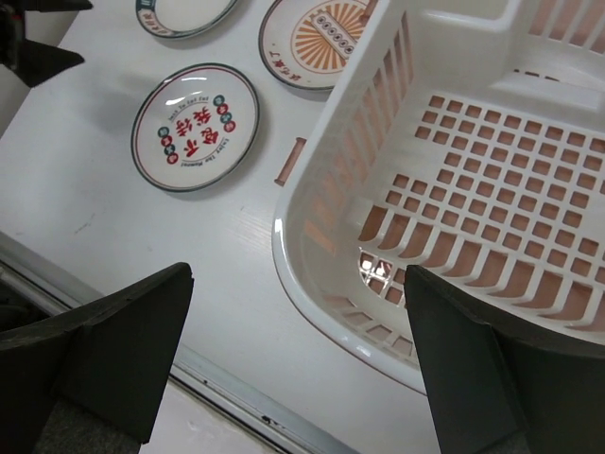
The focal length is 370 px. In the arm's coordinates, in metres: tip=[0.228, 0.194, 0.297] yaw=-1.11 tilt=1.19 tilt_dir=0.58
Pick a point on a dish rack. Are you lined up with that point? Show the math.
Dish rack: at (452, 156)
Spot straight below the gripper: (373, 313)
Offset right in the image ≈ 0.096 m
Offset up in the image ≈ 0.173 m
Image right, in the arm's axes = (cos(yaw), sin(yaw)) = (cos(-1.11), sin(-1.11)) = (0.445, -0.896)
Image up, in the arm's axes = (-sin(yaw), cos(yaw)) = (0.896, 0.445)
Move = offset right × image right + offset up × image up = 0.096 × (0.445, -0.896) + 0.173 × (0.896, 0.445) = (0.198, -0.009) m
Target = tip + move = (0.228, 0.194) + (0.198, -0.009) = (0.426, 0.185) m
Distance to move = √(0.198² + (-0.009)²) = 0.198 m
Lined up (within 0.02 m)? 0.198 ≥ 0.02, so no
